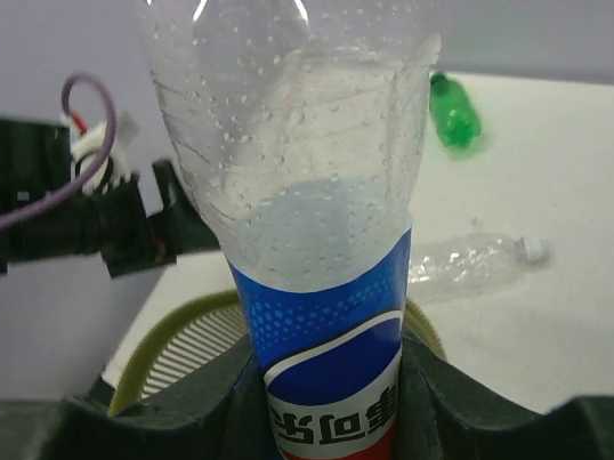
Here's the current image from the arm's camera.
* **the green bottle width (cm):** 5
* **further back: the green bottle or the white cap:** green bottle
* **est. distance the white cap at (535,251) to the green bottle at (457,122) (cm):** 21
